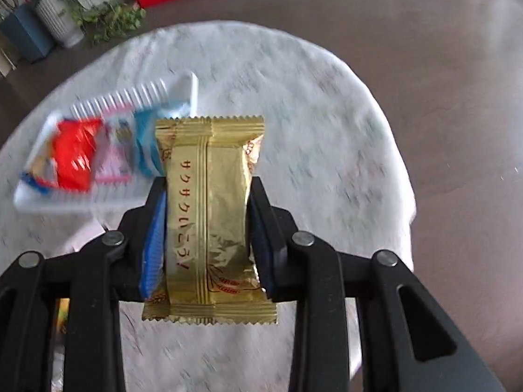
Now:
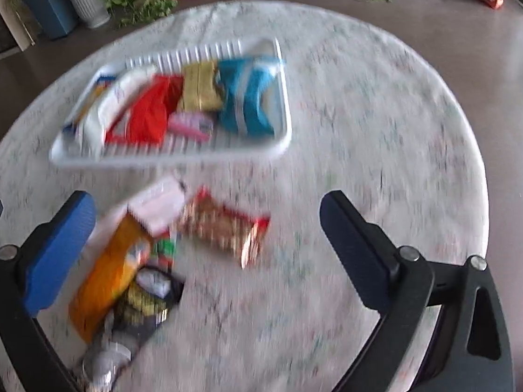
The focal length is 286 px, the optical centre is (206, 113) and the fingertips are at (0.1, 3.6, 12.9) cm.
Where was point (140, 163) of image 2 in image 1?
[78, 209]
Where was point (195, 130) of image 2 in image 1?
[119, 176]
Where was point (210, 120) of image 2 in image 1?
[128, 168]
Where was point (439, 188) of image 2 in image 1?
[345, 225]
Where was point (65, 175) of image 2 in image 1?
[29, 217]
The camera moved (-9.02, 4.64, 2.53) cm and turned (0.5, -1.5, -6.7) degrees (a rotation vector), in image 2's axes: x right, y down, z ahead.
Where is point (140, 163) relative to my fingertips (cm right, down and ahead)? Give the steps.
Same point in image 1: (78, 209)
Lens distortion: too large to triangulate
Estimated depth ≈ 26.5 cm
Right of the camera ≈ -6.3 cm
Down from the camera ≈ 4.8 cm
Offset = (right, down, depth) - fingertips = (-6.3, 4.8, 26.5) - (0.1, 3.6, 12.9) = (-6.4, 1.2, 13.6) cm
Would the fingertips close on that exact spot? no
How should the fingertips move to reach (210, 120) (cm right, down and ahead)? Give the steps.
Same point in image 1: (128, 168)
Lens distortion: small
With the camera's turn undone = (128, 168) rotated by (-0.5, 1.5, 6.7) degrees = (130, 161)
Shift in x = 130 - 210 = -80 px
Pixels from centre = 130 - 206 = -76 px
Depth = (focal length · move right - pixels from centre · move ahead) / shift = (286 · (-9.02) - (-76) · 2.53) / (-80) = (-2579.72 - (-192.28)) / (-80) = -2387.44 / (-80) = 29.8 cm
Right of the camera = (x - centre x) · depth / focal length = (210 - 206) · 29.8 / 286 = 0.4 cm
Down from the camera = (y - centre y) · depth / focal length = (120 - 113) · 29.8 / 286 = 0.7 cm
Offset = (right, down, depth) - fingertips = (0.4, 0.7, 29.8) - (0.1, 3.6, 12.9) = (0.3, -2.9, 16.9) cm
Would the fingertips close on that exact spot? no
